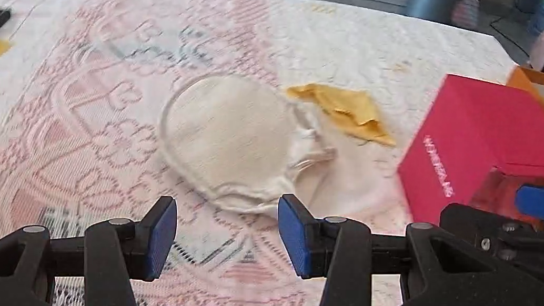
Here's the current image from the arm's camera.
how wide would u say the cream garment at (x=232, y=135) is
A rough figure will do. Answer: about 149 millimeters
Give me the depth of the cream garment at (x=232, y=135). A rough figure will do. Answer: about 328 millimeters
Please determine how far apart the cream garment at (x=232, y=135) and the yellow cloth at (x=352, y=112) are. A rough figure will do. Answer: about 160 millimeters
